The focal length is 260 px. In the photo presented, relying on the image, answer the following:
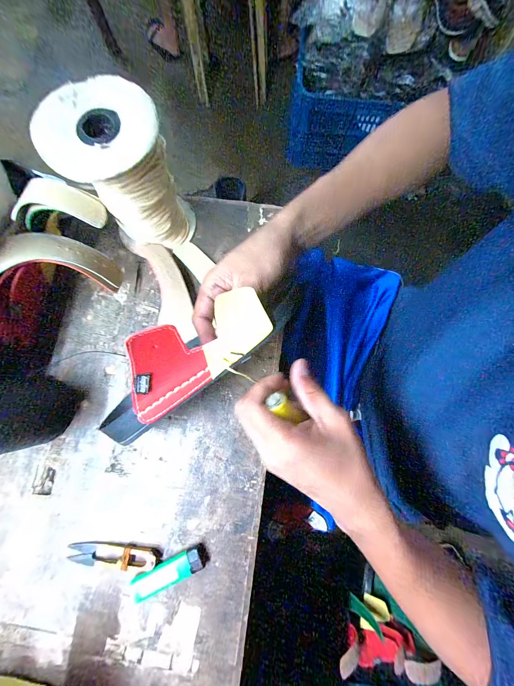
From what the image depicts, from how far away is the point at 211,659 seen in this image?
267 mm

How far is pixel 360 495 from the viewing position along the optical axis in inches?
7.87

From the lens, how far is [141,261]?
343mm

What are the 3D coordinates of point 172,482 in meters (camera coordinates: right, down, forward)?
(-0.098, 0.163, 0.298)

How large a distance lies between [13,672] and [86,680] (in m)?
0.078

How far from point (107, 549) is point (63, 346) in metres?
0.245

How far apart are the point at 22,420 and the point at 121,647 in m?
0.264

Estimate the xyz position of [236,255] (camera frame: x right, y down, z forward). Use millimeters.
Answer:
(-19, -82, 238)

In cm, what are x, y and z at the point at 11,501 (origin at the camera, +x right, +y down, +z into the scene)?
(-28.7, 18.5, 29.8)

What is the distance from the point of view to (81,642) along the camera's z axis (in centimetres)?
27.2

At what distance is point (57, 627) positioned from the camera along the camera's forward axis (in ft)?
0.906

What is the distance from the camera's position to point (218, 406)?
314 millimetres

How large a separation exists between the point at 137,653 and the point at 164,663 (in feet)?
0.098

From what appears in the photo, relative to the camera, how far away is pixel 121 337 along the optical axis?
0.331 meters

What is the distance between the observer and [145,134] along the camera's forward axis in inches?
8.99

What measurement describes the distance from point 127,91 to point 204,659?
1.825ft

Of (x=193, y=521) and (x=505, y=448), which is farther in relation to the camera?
(x=193, y=521)

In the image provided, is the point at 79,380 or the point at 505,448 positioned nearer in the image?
the point at 505,448

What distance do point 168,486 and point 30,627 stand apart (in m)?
0.199

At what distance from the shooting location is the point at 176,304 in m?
0.320
